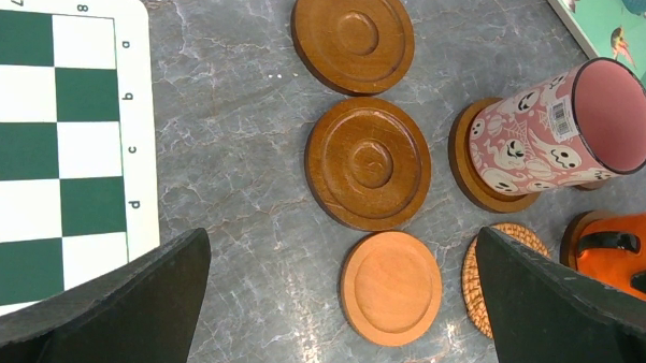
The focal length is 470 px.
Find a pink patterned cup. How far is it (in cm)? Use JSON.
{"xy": [563, 135], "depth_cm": 32.0}
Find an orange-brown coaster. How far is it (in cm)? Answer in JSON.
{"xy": [389, 276], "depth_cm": 37.0}
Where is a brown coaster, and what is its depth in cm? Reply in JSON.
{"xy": [352, 29], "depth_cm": 39.2}
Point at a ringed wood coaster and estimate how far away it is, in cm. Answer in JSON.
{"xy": [500, 203], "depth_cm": 42.1}
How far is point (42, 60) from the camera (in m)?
0.299
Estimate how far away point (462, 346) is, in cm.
39.4
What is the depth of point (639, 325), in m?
0.072
